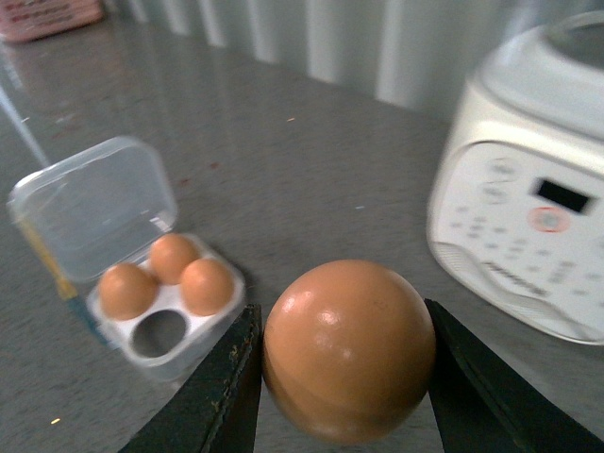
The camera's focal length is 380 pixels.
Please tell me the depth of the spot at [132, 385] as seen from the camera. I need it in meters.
0.28 meters

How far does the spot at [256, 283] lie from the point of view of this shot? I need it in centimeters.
35 centimeters

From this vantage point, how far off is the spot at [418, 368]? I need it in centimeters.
8 centimeters

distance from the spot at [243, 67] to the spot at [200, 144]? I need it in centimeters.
30 centimeters

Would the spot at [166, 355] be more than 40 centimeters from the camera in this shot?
no

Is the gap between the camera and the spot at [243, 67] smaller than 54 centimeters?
no

